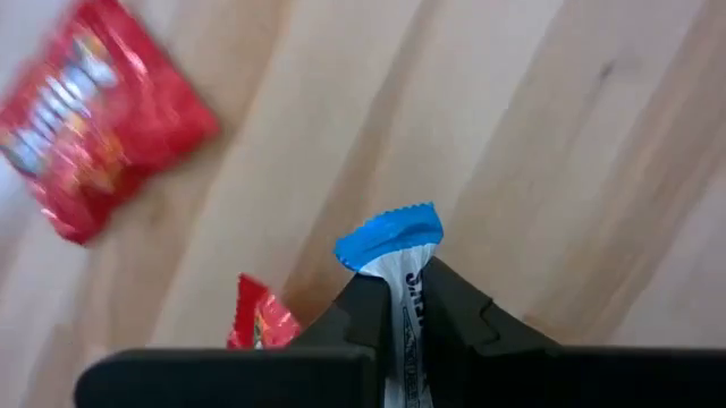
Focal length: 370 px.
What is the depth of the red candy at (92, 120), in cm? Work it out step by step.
Physical span: about 6.6 cm
Edges: (38, 57), (144, 182)
Span in the image = sqrt((144 - 38)^2 + (182 - 57)^2) = 164 px
Distance = focal length * physical span / span in the image = 370 * 6.6 / 164 = 14.9 cm
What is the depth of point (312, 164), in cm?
14.6
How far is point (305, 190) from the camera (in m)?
0.15
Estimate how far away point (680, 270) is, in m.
0.14
